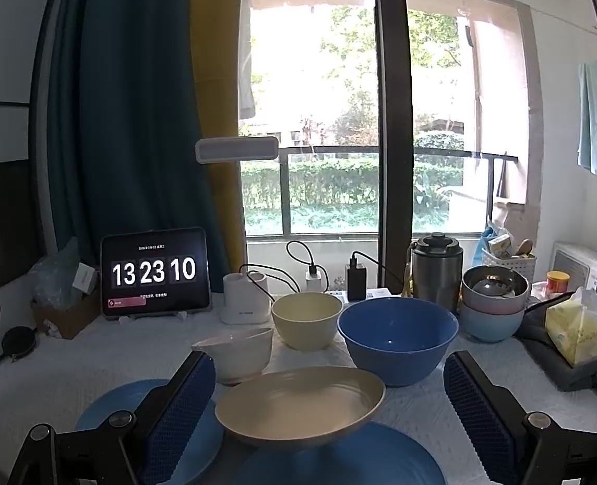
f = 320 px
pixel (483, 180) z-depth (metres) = 2.100
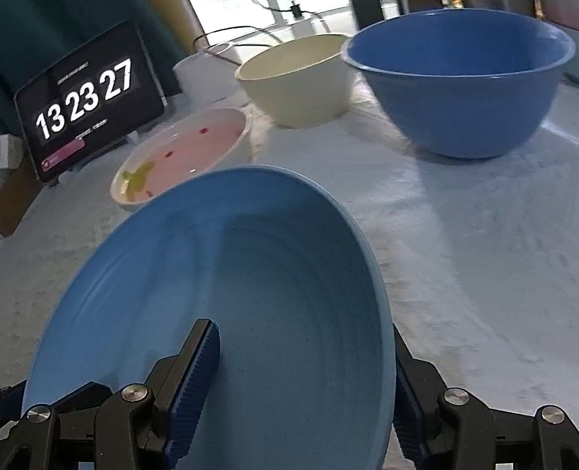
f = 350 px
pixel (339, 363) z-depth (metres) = 0.100
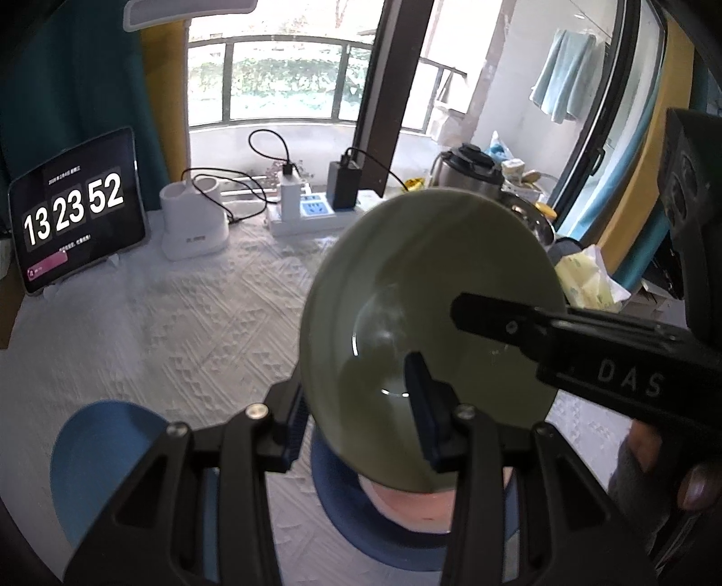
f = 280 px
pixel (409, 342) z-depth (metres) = 0.147
